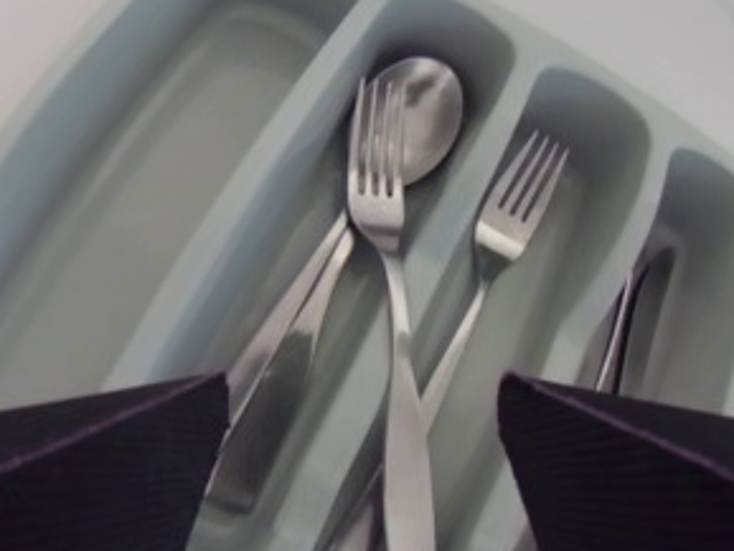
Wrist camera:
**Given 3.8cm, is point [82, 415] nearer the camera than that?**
no

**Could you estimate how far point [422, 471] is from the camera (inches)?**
Around 7.5in.

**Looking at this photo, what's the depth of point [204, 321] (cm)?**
18.4cm.

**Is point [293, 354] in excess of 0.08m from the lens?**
yes

